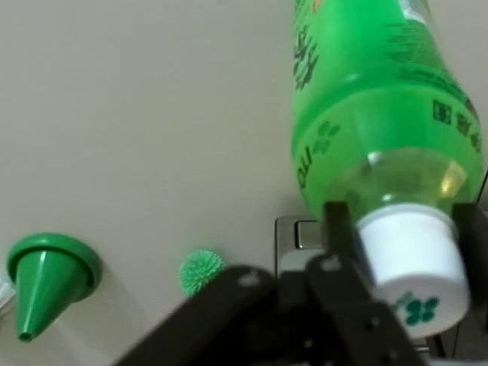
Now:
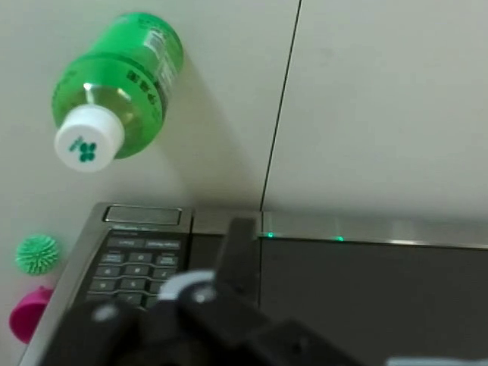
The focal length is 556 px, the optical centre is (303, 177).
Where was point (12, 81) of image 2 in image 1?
[156, 70]
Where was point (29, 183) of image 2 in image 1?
[184, 192]
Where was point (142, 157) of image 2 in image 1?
hidden
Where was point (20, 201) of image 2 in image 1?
[174, 214]
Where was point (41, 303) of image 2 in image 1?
hidden
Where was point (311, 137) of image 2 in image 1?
out of view
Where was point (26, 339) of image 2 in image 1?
hidden
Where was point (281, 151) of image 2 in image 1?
out of view
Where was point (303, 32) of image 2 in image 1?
out of view
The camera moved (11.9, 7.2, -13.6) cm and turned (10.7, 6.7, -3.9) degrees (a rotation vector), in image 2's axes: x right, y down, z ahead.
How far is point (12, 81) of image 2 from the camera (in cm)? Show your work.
Match in image 1: (156, 70)
Lens distortion: small
Without the rotation = (156, 70) rotated by (-10.7, -6.7, 3.9) degrees = (92, 161)
Shift in x = 92 - 12 = 80 px
Pixels from centre = 92 - 303 = -211 px
Depth = (focal length · move right - pixels from centre · move ahead) / shift = (556 · 11.9 - (-211) · (-13.6)) / 80 = (6616.4 - 2869.6) / 80 = 3746.8 / 80 = 46.8 cm
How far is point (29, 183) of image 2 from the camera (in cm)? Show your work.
Match in image 1: (184, 192)
Lens distortion: small
Without the rotation = (184, 192) rotated by (-10.7, -6.7, 3.9) degrees = (106, 289)
Shift in y = 289 - 183 = 106 px
Pixels from centre = 289 - 177 = 112 px
Depth = (focal length · move down - pixels from centre · move ahead) / shift = (556 · 7.2 - 112 · (-13.6)) / 106 = (4003.2 - (-1523.2)) / 106 = 5526.4 / 106 = 52.1 cm
